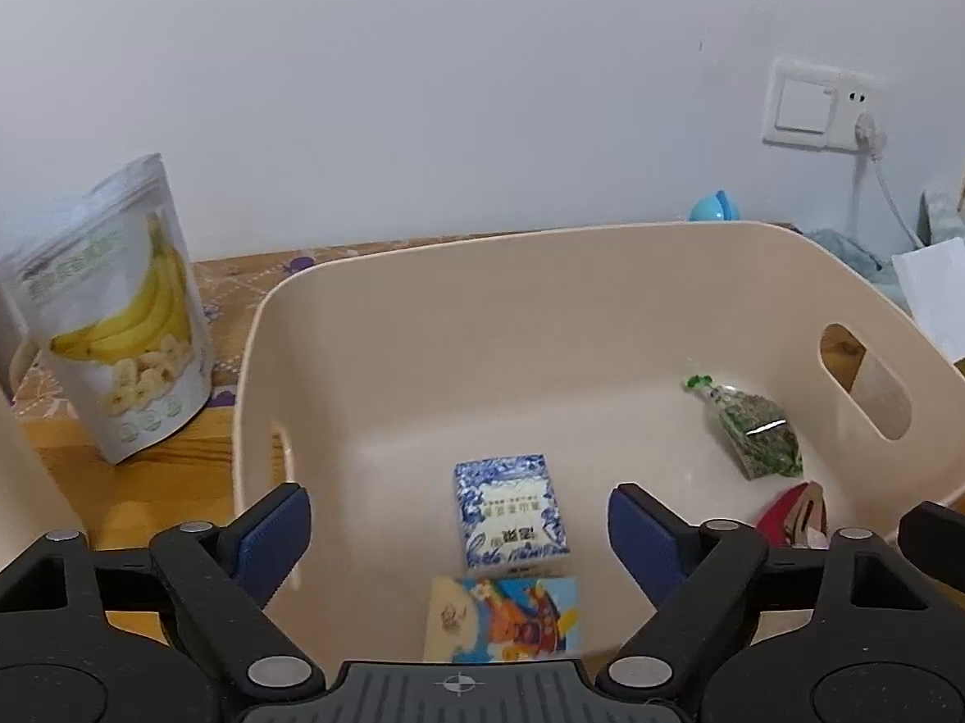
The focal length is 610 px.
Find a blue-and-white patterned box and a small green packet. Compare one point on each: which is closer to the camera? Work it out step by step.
Blue-and-white patterned box: pixel (512, 512), depth ≈ 28.0 cm
Small green packet: pixel (750, 426), depth ≈ 31.0 cm
Comparison: 28.0 < 31.0
Answer: blue-and-white patterned box
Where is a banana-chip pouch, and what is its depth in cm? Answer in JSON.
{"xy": [127, 311], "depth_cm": 31.0}
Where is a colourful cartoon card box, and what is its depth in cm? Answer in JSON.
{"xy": [504, 619], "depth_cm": 23.4}
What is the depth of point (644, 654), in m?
0.064
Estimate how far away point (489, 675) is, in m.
0.061
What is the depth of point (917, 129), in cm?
54.7
